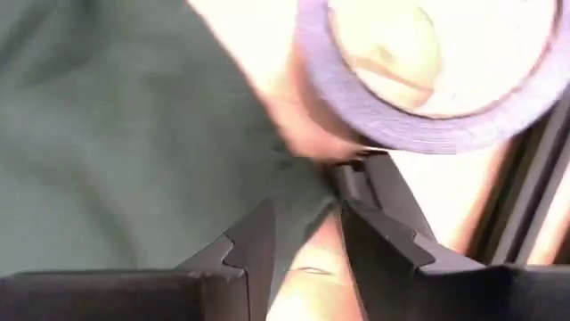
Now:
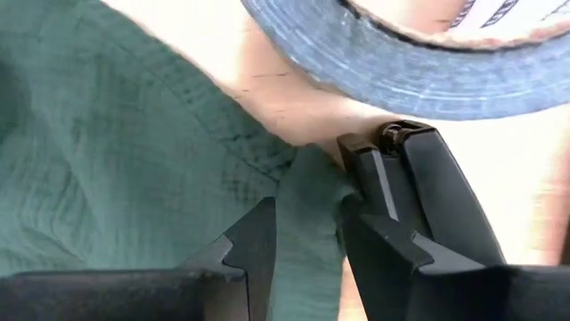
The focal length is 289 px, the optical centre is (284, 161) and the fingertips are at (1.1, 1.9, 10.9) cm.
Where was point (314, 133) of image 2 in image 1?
[308, 151]
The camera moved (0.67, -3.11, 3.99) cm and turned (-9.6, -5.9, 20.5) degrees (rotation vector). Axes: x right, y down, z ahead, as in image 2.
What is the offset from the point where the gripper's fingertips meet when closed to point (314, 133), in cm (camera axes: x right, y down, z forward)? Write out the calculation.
Match in image 1: (308, 151)
Lens distortion: small
With the camera's turn undone = (308, 151) rotated by (9.6, 5.9, -20.5) degrees = (325, 89)
Shift in y = 89 − 133 = -44 px
Pixels from centre = 89 − 161 = -72 px
Depth = (focal length × move down − pixels from centre × move ahead) ÷ shift = (289 × (-3.11) − (-72) × 3.99) ÷ (-44) = (-898.79 − (-287.28)) ÷ (-44) = -611.51 ÷ (-44) = 13.9 cm
Right of the camera = (x − centre x) × depth ÷ focal length = (314 − 284) × 13.9 ÷ 289 = 1.4 cm
Down from the camera = (y − centre y) × depth ÷ focal length = (133 − 161) × 13.9 ÷ 289 = -1.3 cm
Offset = (right, down, depth) − fingertips = (1.4, -1.3, 13.9) − (1.1, 1.9, 10.9) = (0.3, -3.2, 3.0) cm
Would the fingertips close on that exact spot? no
